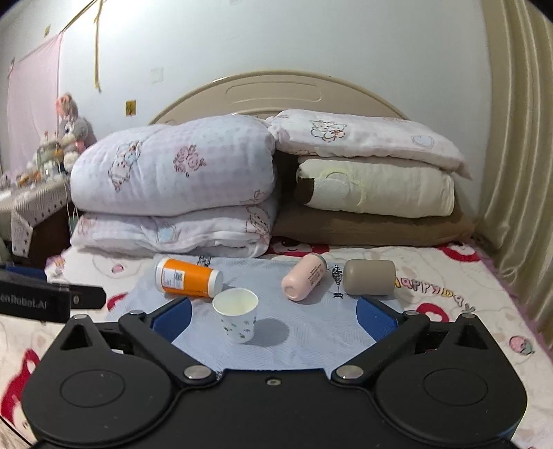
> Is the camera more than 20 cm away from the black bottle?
not in this picture
